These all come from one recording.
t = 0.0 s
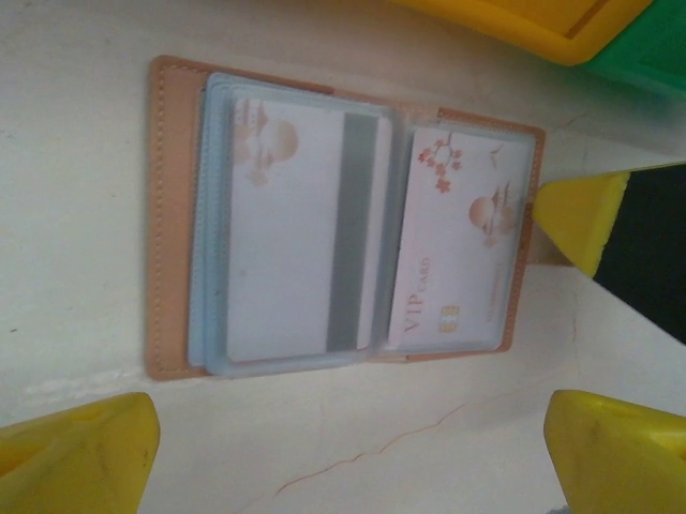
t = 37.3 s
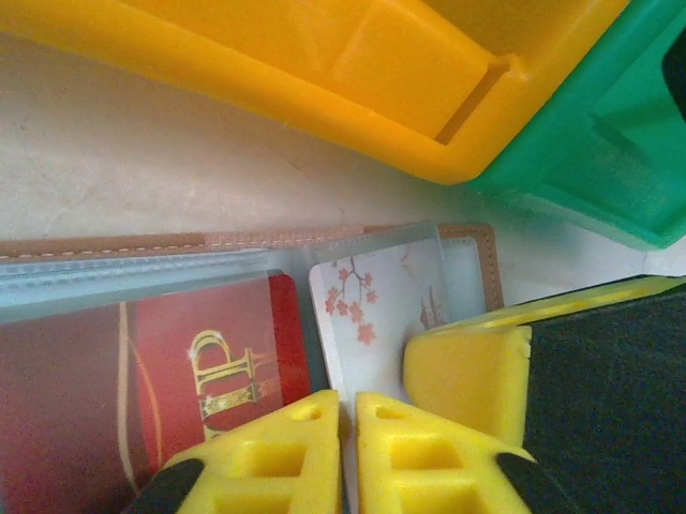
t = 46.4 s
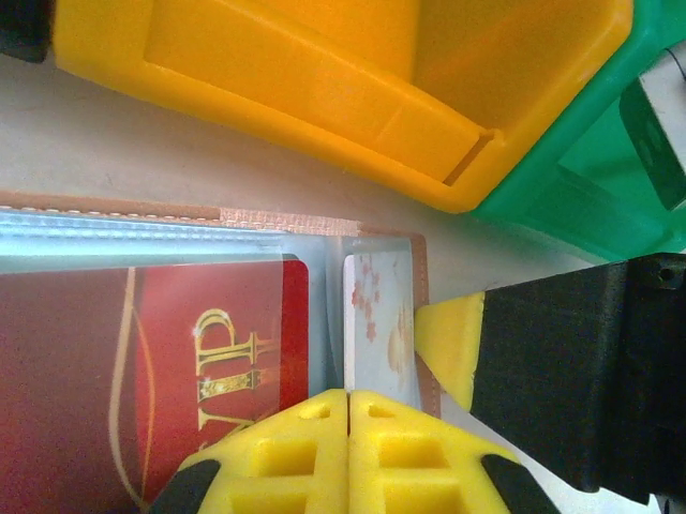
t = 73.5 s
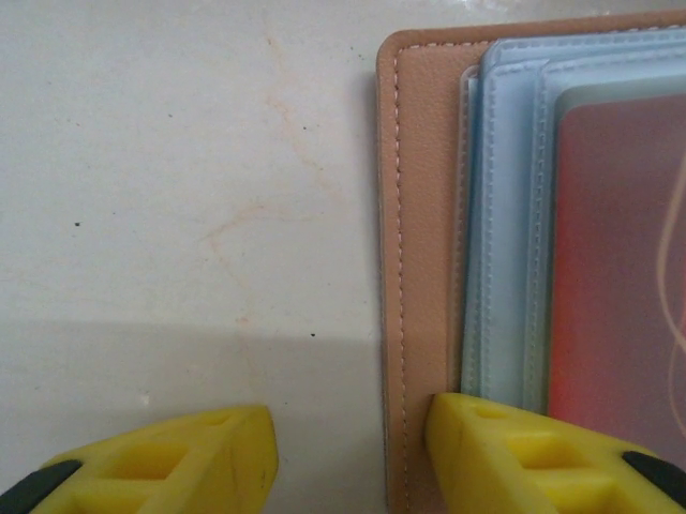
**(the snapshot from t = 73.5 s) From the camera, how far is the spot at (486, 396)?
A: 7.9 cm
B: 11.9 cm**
A: 7.9 cm

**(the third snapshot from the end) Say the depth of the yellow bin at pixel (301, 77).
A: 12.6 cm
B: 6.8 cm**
B: 6.8 cm

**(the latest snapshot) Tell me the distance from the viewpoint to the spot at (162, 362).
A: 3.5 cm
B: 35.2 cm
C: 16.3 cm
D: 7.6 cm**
D: 7.6 cm

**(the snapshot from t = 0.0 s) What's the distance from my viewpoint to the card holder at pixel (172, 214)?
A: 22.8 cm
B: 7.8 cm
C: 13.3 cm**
C: 13.3 cm

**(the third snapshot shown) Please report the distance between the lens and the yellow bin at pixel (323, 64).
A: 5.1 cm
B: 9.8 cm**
B: 9.8 cm

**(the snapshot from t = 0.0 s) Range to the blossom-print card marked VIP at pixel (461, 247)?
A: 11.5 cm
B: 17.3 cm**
B: 17.3 cm

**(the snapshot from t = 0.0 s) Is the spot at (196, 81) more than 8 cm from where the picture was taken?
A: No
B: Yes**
B: Yes

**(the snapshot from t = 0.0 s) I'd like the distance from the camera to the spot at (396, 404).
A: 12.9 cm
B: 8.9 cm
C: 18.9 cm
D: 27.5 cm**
C: 18.9 cm

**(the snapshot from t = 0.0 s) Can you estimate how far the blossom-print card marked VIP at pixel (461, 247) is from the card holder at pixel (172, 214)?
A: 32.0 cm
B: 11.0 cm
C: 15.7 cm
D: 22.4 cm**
B: 11.0 cm

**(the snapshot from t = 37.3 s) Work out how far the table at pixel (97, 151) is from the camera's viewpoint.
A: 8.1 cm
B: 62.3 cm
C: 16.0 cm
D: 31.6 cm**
A: 8.1 cm

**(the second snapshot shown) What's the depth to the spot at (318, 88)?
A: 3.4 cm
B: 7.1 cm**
B: 7.1 cm

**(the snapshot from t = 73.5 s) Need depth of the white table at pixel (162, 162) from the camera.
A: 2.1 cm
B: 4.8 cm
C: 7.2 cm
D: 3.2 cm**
C: 7.2 cm

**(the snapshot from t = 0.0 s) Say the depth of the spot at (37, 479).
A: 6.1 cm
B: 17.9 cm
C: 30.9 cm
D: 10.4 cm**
A: 6.1 cm

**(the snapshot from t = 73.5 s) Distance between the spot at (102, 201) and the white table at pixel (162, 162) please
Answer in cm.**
1.2 cm

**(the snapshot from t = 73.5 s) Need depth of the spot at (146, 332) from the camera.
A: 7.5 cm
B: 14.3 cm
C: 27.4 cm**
A: 7.5 cm

